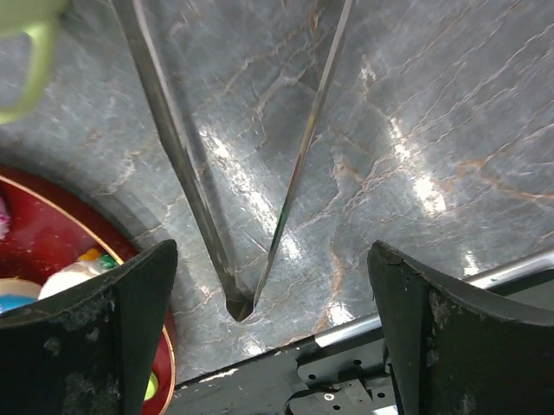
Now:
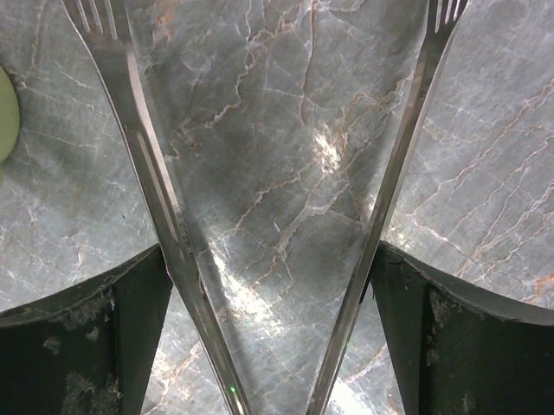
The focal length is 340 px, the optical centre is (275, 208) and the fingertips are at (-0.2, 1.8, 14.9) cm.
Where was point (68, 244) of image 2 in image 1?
[104, 88]
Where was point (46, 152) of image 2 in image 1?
[90, 11]
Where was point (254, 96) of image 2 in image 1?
out of view
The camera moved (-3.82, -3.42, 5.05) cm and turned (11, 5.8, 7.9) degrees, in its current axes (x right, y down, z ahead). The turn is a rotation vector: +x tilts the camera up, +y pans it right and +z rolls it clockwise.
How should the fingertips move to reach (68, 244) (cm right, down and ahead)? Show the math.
In image 1: (104, 88)
Lens distortion: small
Without the rotation = (104, 88) rotated by (-11, -5.8, -7.9) degrees = (56, 179)
Shift in y = 179 - 244 = -65 px
Pixels from centre = 179 - 208 = -29 px
Depth = (focal length * move down - pixels from centre * move ahead) / shift = (340 * (-3.42) - (-29) * 5.05) / (-65) = (-1162.8 - (-146.45)) / (-65) = -1016.35 / (-65) = 15.6 cm
Right of the camera = (x - centre x) * depth / focal length = (68 - 275) * 15.6 / 340 = -9.5 cm
Down from the camera = (y - centre y) * depth / focal length = (244 - 208) * 15.6 / 340 = 1.7 cm
From the fingertips = (right, down, depth) - fingertips = (-9.5, 1.7, 15.6) - (-0.2, 1.8, 14.9) = (-9.3, -0.1, 0.7) cm
Between the fingers? no
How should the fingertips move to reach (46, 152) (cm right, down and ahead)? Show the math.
In image 1: (90, 11)
Lens distortion: small
Without the rotation = (90, 11) rotated by (-11, -5.8, -7.9) degrees = (39, 109)
Shift in y = 109 - 152 = -43 px
Pixels from centre = 109 - 208 = -99 px
Depth = (focal length * move down - pixels from centre * move ahead) / shift = (340 * (-3.42) - (-99) * 5.05) / (-43) = (-1162.8 - (-499.95)) / (-43) = -662.85 / (-43) = 15.4 cm
Right of the camera = (x - centre x) * depth / focal length = (46 - 275) * 15.4 / 340 = -10.4 cm
Down from the camera = (y - centre y) * depth / focal length = (152 - 208) * 15.4 / 340 = -2.5 cm
From the fingertips = (right, down, depth) - fingertips = (-10.4, -2.5, 15.4) - (-0.2, 1.8, 14.9) = (-10.2, -4.3, 0.5) cm
Between the fingers? no
